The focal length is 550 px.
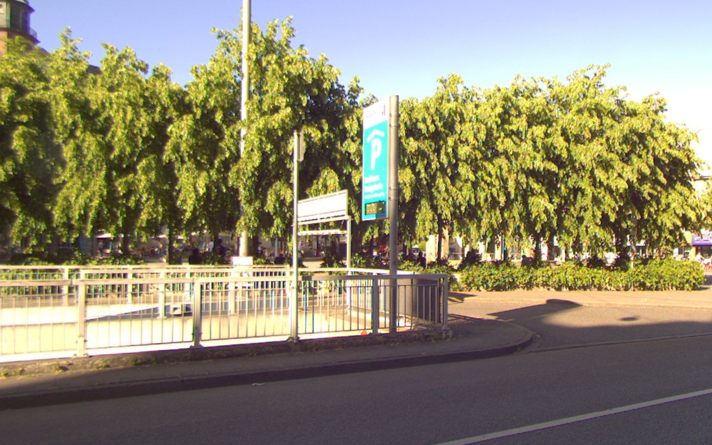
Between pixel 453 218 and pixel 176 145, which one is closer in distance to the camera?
pixel 176 145

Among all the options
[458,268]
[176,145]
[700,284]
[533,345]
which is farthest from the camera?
[700,284]

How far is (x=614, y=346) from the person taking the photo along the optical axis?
28.2 ft

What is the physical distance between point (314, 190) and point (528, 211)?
8365 mm

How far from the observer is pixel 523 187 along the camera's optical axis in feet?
63.1

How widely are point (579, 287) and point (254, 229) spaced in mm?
11416

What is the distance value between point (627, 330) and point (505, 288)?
293 inches

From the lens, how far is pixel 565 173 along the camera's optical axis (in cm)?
1937

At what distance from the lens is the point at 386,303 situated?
9207 mm

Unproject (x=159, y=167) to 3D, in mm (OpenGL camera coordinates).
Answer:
(-5721, 1541, -16973)

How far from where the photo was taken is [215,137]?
1734cm

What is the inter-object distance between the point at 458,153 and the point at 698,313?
8.52m

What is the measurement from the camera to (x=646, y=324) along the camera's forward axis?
438 inches

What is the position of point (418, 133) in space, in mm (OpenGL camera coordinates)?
(2179, 2919, -18767)

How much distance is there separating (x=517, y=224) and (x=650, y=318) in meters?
7.35

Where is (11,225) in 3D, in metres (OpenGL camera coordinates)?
(-9.55, -0.12, -16.53)

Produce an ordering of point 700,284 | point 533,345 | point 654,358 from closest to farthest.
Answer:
point 654,358
point 533,345
point 700,284

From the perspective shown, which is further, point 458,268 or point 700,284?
point 700,284

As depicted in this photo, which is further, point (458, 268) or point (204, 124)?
point (458, 268)

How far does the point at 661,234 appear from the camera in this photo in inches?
810

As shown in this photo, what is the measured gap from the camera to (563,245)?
19.1 m

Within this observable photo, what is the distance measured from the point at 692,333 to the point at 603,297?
219 inches

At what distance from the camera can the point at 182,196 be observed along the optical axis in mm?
17077
